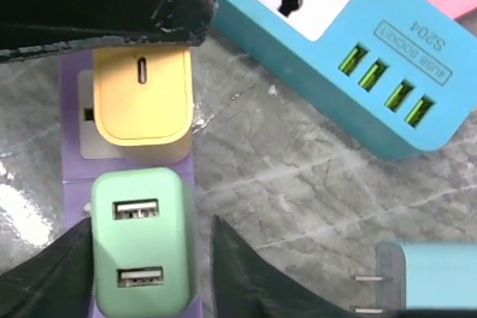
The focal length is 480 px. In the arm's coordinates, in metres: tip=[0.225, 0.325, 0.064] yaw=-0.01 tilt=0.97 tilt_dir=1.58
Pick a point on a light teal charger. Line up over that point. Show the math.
Light teal charger: pixel (142, 210)
Going straight down, the gripper lands at: (152, 230)
Error right in the image ≈ -0.001 m
Error up in the image ≈ 0.006 m
Image right, in the arm's axes = (cos(yaw), sin(yaw)) = (cos(-0.01), sin(-0.01)) = (1.000, -0.010)
Image up, in the arm's axes = (-sin(yaw), cos(yaw)) = (0.010, 1.000)
Move = error right × image right + error up × image up = -0.001 × (1.000, -0.010) + 0.006 × (0.010, 1.000) = (-0.001, 0.006) m
Goal = tip + move = (0.225, 0.325) + (-0.001, 0.006) = (0.224, 0.331) m
Distance to move = √((-0.001)² + 0.006²) = 0.006 m
Lined up to begin with (within 0.02 m)? 0.006 < 0.02, so yes
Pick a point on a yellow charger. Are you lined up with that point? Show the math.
Yellow charger: pixel (142, 83)
Going straight down, the gripper lands at: (152, 230)
Error right in the image ≈ -0.001 m
Error up in the image ≈ 0.042 m
Image right, in the arm's axes = (cos(yaw), sin(yaw)) = (cos(-0.01), sin(-0.01)) = (1.000, -0.010)
Image up, in the arm's axes = (-sin(yaw), cos(yaw)) = (0.010, 1.000)
Move = error right × image right + error up × image up = -0.001 × (1.000, -0.010) + 0.042 × (0.010, 1.000) = (-0.001, 0.042) m
Goal = tip + move = (0.225, 0.325) + (-0.001, 0.042) = (0.224, 0.367) m
Distance to move = √((-0.001)² + 0.042²) = 0.042 m
Lined up (within 0.02 m)? 0.042 ≥ 0.02, so no
